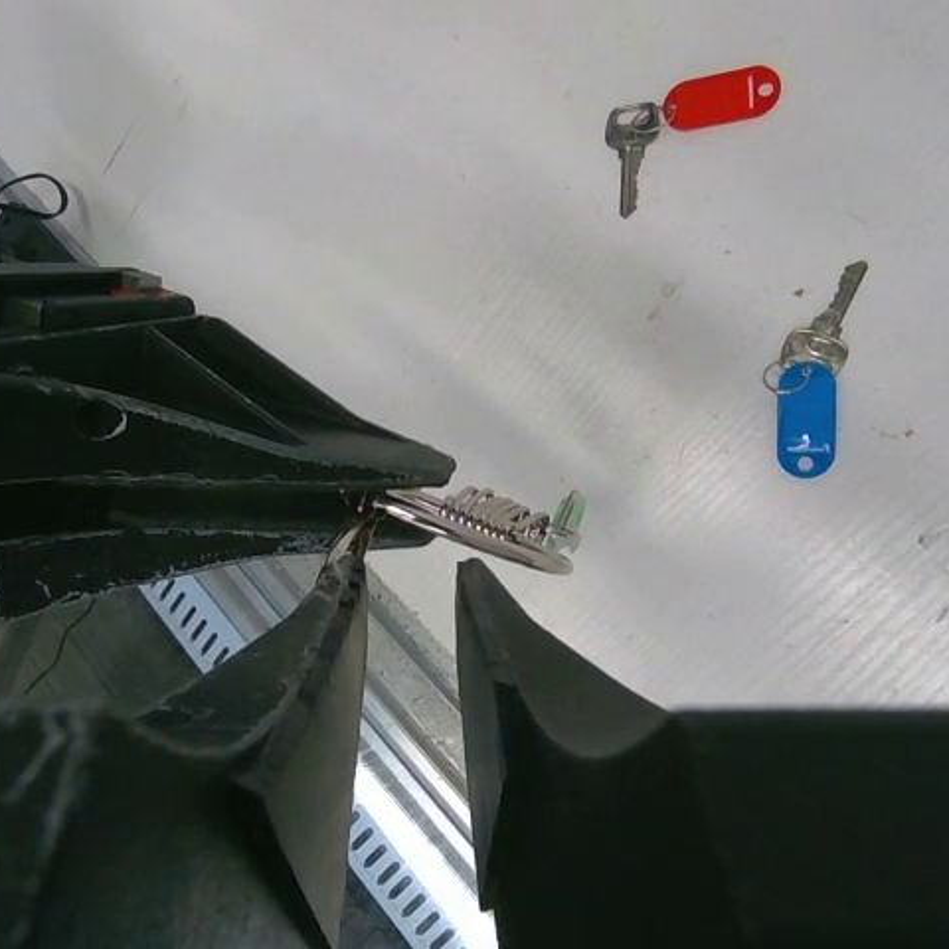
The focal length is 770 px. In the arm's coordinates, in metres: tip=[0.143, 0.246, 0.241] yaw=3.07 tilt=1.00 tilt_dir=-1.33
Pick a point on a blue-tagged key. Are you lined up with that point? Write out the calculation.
Blue-tagged key: at (813, 356)
Going straight down, the gripper lands at: (627, 538)
Gap right in the image ≈ 0.079 m
Gap up in the image ≈ 0.078 m
Image right, in the arm's axes = (cos(yaw), sin(yaw)) = (cos(3.07), sin(3.07)) = (-0.997, 0.072)
Image up, in the arm's axes = (-sin(yaw), cos(yaw)) = (-0.072, -0.997)
Move = gap right × image right + gap up × image up = 0.079 × (-0.997, 0.072) + 0.078 × (-0.072, -0.997) = (-0.084, -0.072) m
Goal = tip + move = (0.143, 0.246) + (-0.084, -0.072) = (0.059, 0.174) m
Length of the move = √((-0.084)² + (-0.072)²) = 0.111 m
Lined up (within 0.02 m)? 0.111 ≥ 0.02, so no
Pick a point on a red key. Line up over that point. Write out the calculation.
Red key: at (742, 93)
Going straight down, the gripper lands at: (627, 538)
Gap right in the image ≈ 0.053 m
Gap up in the image ≈ 0.197 m
Image right, in the arm's axes = (cos(yaw), sin(yaw)) = (cos(3.07), sin(3.07)) = (-0.997, 0.072)
Image up, in the arm's axes = (-sin(yaw), cos(yaw)) = (-0.072, -0.997)
Move = gap right × image right + gap up × image up = 0.053 × (-0.997, 0.072) + 0.197 × (-0.072, -0.997) = (-0.067, -0.193) m
Goal = tip + move = (0.143, 0.246) + (-0.067, -0.193) = (0.076, 0.053) m
Length of the move = √((-0.067)² + (-0.193)²) = 0.204 m
Lined up to begin with (within 0.02 m)? 0.204 ≥ 0.02, so no
